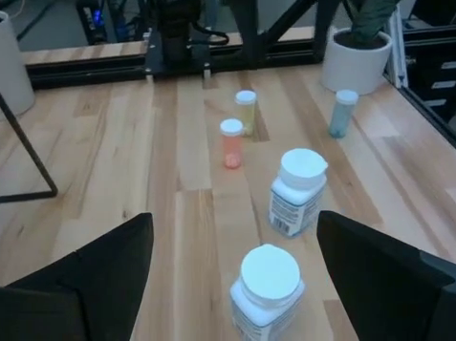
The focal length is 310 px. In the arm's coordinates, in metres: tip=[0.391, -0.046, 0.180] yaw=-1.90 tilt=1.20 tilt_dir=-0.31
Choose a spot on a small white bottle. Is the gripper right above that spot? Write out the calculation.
Small white bottle: pixel (268, 288)
Going straight down, the gripper lands: below the picture
Offset right in the picture ≈ 0.023 m
Offset up in the picture ≈ 0.030 m
Picture right, in the arm's axes = (cos(yaw), sin(yaw)) = (cos(-1.90), sin(-1.90)) = (-0.323, -0.946)
Picture up, in the arm's axes = (-sin(yaw), cos(yaw)) = (0.946, -0.323)
Move = offset right × picture right + offset up × picture up = 0.023 × (-0.323, -0.946) + 0.030 × (0.946, -0.323) = (0.021, -0.031) m
Goal = tip + move = (0.391, -0.046) + (0.021, -0.031) = (0.412, -0.077) m
Distance to move = √(0.021² + (-0.031)²) = 0.037 m
Lined up (within 0.02 m)? 0.037 ≥ 0.02, so no
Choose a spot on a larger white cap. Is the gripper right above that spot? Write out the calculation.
Larger white cap: pixel (304, 165)
Going straight down, the gripper lands: below the picture
Offset right in the picture ≈ 0.073 m
Offset up in the picture ≈ 0.143 m
Picture right, in the arm's axes = (cos(yaw), sin(yaw)) = (cos(-1.90), sin(-1.90)) = (-0.323, -0.946)
Picture up, in the arm's axes = (-sin(yaw), cos(yaw)) = (0.946, -0.323)
Move = offset right × picture right + offset up × picture up = 0.073 × (-0.323, -0.946) + 0.143 × (0.946, -0.323) = (0.112, -0.115) m
Goal = tip + move = (0.391, -0.046) + (0.112, -0.115) = (0.503, -0.161) m
Distance to move = √(0.112² + (-0.115)²) = 0.161 m
Lined up (within 0.02 m)? 0.161 ≥ 0.02, so no
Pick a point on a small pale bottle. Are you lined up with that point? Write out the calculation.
Small pale bottle: pixel (232, 127)
Going straight down, the gripper lands: below the picture
Offset right in the picture ≈ 0.014 m
Offset up in the picture ≈ 0.236 m
Picture right, in the arm's axes = (cos(yaw), sin(yaw)) = (cos(-1.90), sin(-1.90)) = (-0.323, -0.946)
Picture up, in the arm's axes = (-sin(yaw), cos(yaw)) = (0.946, -0.323)
Move = offset right × picture right + offset up × picture up = 0.014 × (-0.323, -0.946) + 0.236 × (0.946, -0.323) = (0.219, -0.089) m
Goal = tip + move = (0.391, -0.046) + (0.219, -0.089) = (0.610, -0.135) m
Distance to move = √(0.219² + (-0.089)²) = 0.236 m
Lined up (within 0.02 m)? 0.236 ≥ 0.02, so no
